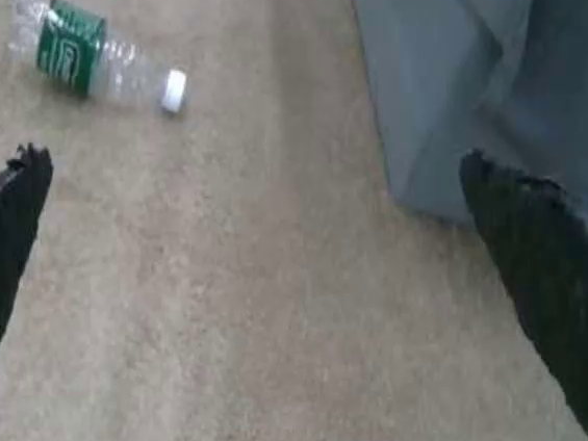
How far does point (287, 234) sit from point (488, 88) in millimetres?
193

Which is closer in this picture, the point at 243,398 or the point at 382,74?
the point at 243,398

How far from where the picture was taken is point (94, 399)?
34.9 cm

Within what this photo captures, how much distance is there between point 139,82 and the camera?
1.628 ft

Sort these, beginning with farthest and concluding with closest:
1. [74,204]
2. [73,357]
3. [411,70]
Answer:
[411,70] > [74,204] > [73,357]

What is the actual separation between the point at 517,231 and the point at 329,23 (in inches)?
24.87

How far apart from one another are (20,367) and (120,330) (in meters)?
0.074

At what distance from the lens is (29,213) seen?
0.100 meters

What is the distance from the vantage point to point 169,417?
14.23 inches

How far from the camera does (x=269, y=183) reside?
0.513 meters

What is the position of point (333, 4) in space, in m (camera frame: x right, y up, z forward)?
(0.055, 0.236, 0.740)

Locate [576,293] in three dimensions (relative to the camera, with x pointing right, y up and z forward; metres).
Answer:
(0.049, -0.009, 0.098)

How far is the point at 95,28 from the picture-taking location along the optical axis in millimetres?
463

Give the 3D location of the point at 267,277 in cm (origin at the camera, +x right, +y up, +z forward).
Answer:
(-2.5, -3.7, 45.3)

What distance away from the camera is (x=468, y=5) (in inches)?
16.53

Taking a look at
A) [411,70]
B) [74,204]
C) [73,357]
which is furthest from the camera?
[411,70]

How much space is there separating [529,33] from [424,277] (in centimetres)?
20.3

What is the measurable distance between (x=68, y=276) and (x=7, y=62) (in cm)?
22.4

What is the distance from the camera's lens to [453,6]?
1.460 feet

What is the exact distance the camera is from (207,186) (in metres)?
0.486

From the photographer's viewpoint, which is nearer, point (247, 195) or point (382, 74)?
point (247, 195)

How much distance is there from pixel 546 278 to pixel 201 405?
307 millimetres

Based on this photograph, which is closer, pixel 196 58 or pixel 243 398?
pixel 243 398
